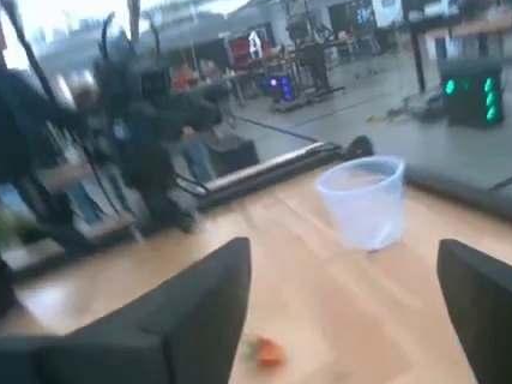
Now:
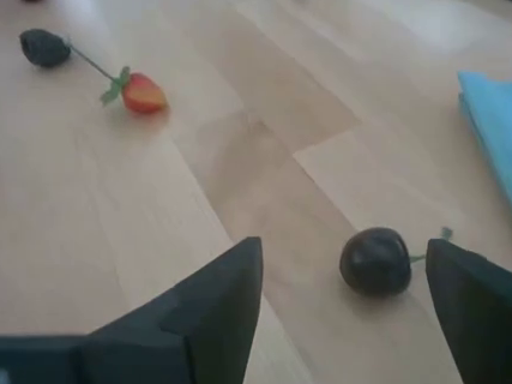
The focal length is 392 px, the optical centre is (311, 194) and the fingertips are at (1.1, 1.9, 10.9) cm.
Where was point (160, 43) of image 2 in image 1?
[277, 306]
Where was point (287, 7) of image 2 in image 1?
[363, 265]
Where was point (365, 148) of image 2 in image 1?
out of view
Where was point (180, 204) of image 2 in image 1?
out of view
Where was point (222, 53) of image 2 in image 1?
[318, 311]
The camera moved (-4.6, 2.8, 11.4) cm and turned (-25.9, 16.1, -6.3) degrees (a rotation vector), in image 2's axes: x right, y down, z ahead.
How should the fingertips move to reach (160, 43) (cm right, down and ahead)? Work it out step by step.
Match in image 1: (277, 306)
Lens distortion: small
With the camera's turn undone = (277, 306) rotated by (25.9, -16.1, 6.3) degrees = (158, 115)
Parallax in y = 115 - 43 = 72 px
Pixels from centre = 115 - 194 = -79 px
Depth = (focal length * move down - pixels from centre * move ahead) / parallax = (392 * 2.8 - (-79) * 11.4) / 72 = (1097.6 - (-900.6)) / 72 = 1998.2 / 72 = 27.8 cm
Right of the camera ≈ -10.9 cm
Down from the camera ≈ -10.7 cm
Offset = (right, down, depth) - fingertips = (-10.9, -10.7, 27.8) - (1.1, 1.9, 10.9) = (-12.0, -12.6, 16.9) cm
Between the fingers? no
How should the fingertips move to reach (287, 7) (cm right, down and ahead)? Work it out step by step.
Match in image 1: (363, 265)
Lens distortion: small
With the camera's turn undone = (363, 265) rotated by (25.9, -16.1, 6.3) degrees = (252, 82)
Parallax in y = 82 - 7 = 75 px
Pixels from centre = 82 - 194 = -112 px
Depth = (focal length * move down - pixels from centre * move ahead) / parallax = (392 * 2.8 - (-112) * 11.4) / 75 = (1097.6 - (-1276.8)) / 75 = 2374.4 / 75 = 31.7 cm
Right of the camera = (x - centre x) * depth / focal length = (287 - 311) * 31.7 / 392 = -1.9 cm
Down from the camera = (y - centre y) * depth / focal length = (7 - 194) * 31.7 / 392 = -15.1 cm
Offset = (right, down, depth) - fingertips = (-1.9, -15.1, 31.7) - (1.1, 1.9, 10.9) = (-3.0, -17.0, 20.8) cm
Between the fingers? no
